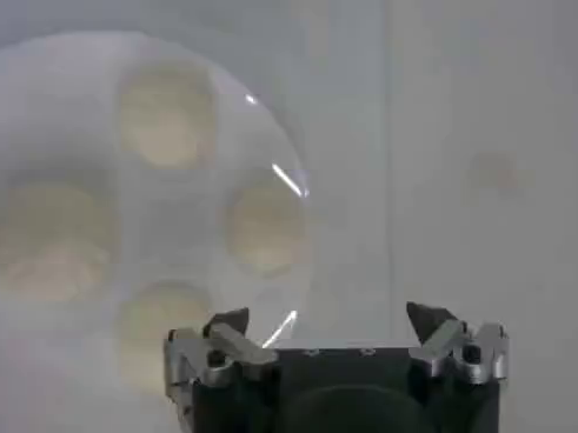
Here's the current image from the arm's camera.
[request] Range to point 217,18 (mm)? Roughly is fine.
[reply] 368 mm
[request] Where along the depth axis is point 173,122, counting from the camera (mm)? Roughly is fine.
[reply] 331 mm
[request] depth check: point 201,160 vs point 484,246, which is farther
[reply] point 484,246
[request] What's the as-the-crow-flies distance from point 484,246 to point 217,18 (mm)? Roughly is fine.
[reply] 360 mm
